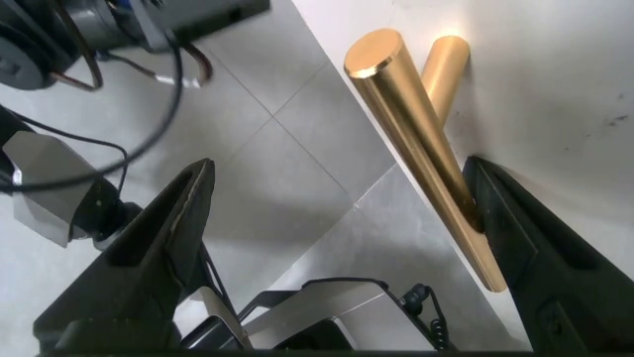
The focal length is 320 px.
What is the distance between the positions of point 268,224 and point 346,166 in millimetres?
249

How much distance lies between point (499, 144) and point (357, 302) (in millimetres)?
453

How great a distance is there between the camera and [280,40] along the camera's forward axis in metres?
0.603

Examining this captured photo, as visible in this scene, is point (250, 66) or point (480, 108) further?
point (250, 66)

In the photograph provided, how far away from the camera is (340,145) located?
792mm

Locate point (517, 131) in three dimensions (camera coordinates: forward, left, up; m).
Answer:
(0.112, -0.070, 0.016)

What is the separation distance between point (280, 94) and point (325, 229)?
1.411ft

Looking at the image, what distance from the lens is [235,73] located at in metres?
0.601

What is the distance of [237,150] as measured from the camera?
2.247 ft

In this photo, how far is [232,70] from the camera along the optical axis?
59.6 cm

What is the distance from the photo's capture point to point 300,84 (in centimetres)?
66.7

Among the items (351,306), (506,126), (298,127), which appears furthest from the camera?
(298,127)

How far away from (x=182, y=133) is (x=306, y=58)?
28.2cm

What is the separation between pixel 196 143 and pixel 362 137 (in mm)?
390

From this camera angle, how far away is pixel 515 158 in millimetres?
122

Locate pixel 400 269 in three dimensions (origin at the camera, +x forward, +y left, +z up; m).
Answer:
(0.780, -0.203, -0.219)

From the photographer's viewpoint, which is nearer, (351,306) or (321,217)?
(351,306)

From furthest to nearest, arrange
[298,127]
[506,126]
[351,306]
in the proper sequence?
[298,127], [351,306], [506,126]

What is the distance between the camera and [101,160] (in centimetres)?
59.4

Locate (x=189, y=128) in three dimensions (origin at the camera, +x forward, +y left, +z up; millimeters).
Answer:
(621, 244, 96)

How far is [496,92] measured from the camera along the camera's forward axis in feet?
0.353

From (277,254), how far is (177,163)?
0.395 m

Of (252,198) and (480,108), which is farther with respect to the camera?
(252,198)
